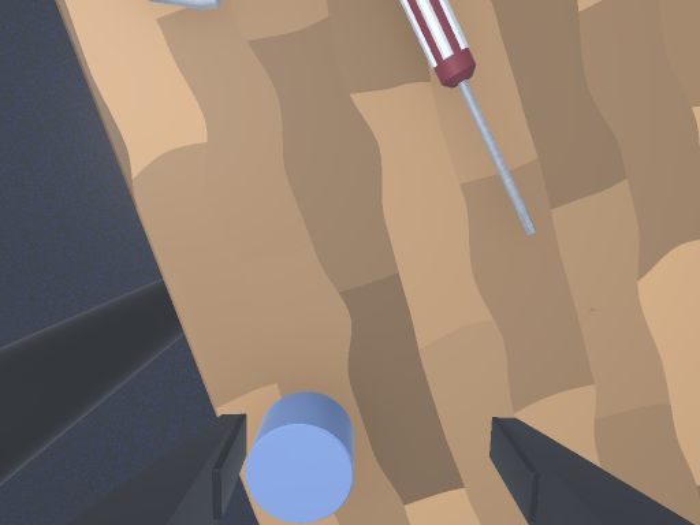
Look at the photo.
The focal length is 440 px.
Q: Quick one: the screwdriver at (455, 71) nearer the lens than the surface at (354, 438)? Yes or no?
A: yes
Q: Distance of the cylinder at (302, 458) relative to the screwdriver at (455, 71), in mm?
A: 165 mm
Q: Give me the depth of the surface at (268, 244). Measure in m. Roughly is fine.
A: 0.19 m
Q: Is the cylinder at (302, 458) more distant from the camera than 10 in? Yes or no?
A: no
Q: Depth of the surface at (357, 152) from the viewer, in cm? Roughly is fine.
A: 19 cm
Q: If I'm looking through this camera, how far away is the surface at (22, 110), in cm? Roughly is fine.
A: 82 cm
